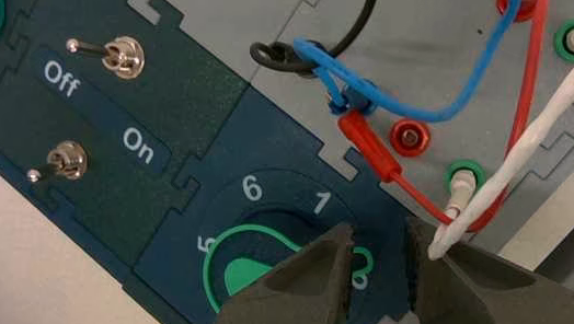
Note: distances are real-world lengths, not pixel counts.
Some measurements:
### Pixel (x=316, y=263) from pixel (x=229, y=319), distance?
2.9cm

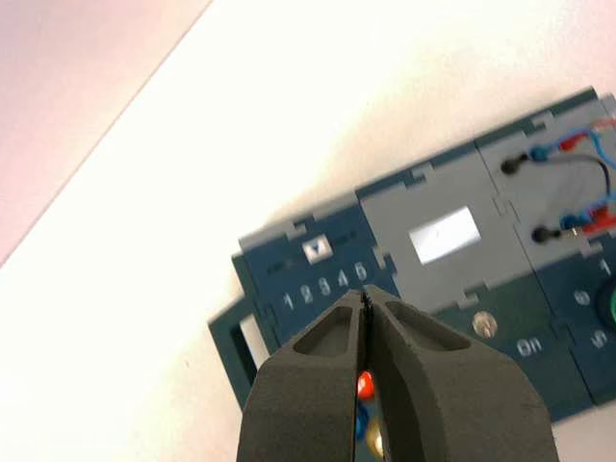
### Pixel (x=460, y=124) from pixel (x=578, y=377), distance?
24.3cm

